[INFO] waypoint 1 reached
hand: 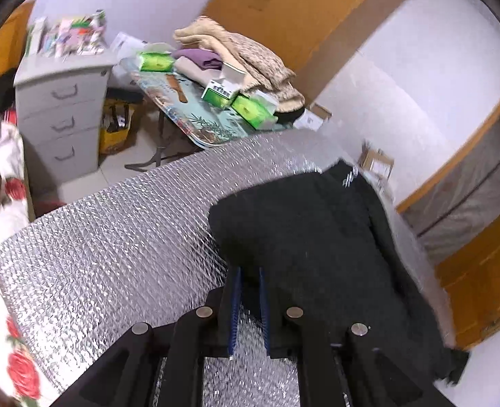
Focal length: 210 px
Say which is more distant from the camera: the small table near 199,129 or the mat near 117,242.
Checking the small table near 199,129 against the mat near 117,242, the farther from the camera turns out to be the small table.
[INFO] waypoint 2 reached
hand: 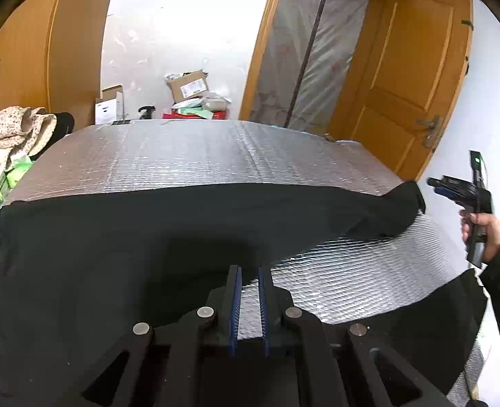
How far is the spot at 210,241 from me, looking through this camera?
The spot at 210,241 is at a depth of 19.6 centimeters.
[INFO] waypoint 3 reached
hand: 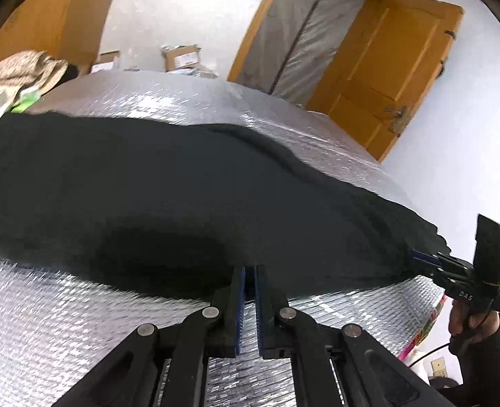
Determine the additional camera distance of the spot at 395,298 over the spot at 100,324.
From the camera, the spot at 395,298 is more distant than the spot at 100,324 by 9.9 centimeters.
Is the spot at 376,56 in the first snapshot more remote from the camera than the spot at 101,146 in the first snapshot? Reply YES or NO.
YES.
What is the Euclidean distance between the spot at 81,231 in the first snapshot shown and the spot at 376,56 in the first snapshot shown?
Straight-line distance, the spot at 81,231 in the first snapshot shown to the spot at 376,56 in the first snapshot shown: 165.3 centimeters.
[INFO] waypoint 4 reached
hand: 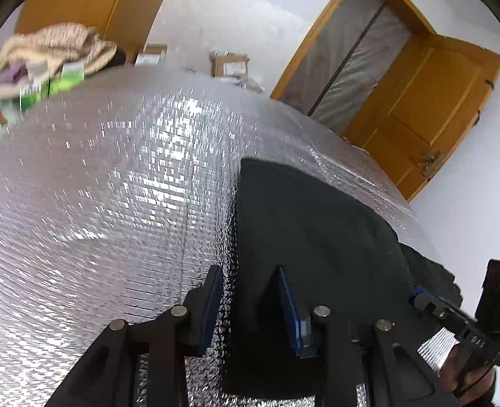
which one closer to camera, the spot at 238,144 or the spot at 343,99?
Looking at the spot at 238,144 and the spot at 343,99, the camera sits closer to the spot at 238,144.
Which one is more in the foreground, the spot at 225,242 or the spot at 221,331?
Measured from the camera, the closer of the spot at 225,242 and the spot at 221,331 is the spot at 221,331.
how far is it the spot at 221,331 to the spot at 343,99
The actual distance between the spot at 221,331 and the spot at 343,99 is close to 197.1 centimeters.
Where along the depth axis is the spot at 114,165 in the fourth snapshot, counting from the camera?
Along the camera's viewing axis, the spot at 114,165 in the fourth snapshot is 15.4 centimeters out.
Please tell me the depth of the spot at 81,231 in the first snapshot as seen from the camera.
The distance from the camera to the spot at 81,231 in the first snapshot is 10.9 centimeters.
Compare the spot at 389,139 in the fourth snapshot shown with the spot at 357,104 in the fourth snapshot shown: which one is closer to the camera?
In the comparison between the spot at 389,139 in the fourth snapshot shown and the spot at 357,104 in the fourth snapshot shown, the closer to the camera is the spot at 389,139 in the fourth snapshot shown.
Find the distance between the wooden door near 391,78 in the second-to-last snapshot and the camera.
The depth of the wooden door near 391,78 in the second-to-last snapshot is 88.7 centimeters.
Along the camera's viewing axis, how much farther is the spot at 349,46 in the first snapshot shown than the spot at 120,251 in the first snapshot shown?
Relative to the spot at 120,251 in the first snapshot shown, the spot at 349,46 in the first snapshot shown is further back by 77.6 centimeters.
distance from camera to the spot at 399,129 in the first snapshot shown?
By my estimate, the spot at 399,129 in the first snapshot shown is 108.4 centimeters from the camera.
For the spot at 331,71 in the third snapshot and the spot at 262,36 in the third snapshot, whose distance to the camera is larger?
Between the spot at 331,71 in the third snapshot and the spot at 262,36 in the third snapshot, the one lying at greater depth is the spot at 331,71 in the third snapshot.
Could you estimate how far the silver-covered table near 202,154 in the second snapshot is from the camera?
Seen from the camera, the silver-covered table near 202,154 in the second snapshot lies at a depth of 35.7 centimeters.
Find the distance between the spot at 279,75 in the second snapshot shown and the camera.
The depth of the spot at 279,75 in the second snapshot shown is 138.2 centimeters.
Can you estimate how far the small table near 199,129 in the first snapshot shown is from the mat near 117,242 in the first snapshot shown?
As the crow flies, the mat near 117,242 in the first snapshot shown to the small table near 199,129 in the first snapshot shown is 41.7 centimeters.
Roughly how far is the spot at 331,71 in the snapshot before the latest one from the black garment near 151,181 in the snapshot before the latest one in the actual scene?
Taking depth into account, the spot at 331,71 in the snapshot before the latest one and the black garment near 151,181 in the snapshot before the latest one are 190.1 centimeters apart.
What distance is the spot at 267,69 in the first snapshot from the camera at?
Looking through the camera, the spot at 267,69 in the first snapshot is about 62.7 centimeters away.
